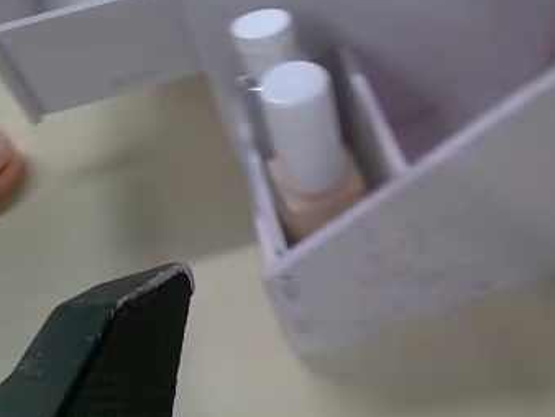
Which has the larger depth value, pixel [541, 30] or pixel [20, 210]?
pixel [20, 210]

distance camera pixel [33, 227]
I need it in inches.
14.4 inches

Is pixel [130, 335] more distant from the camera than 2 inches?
yes

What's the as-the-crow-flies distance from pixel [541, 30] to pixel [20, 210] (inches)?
11.6 inches

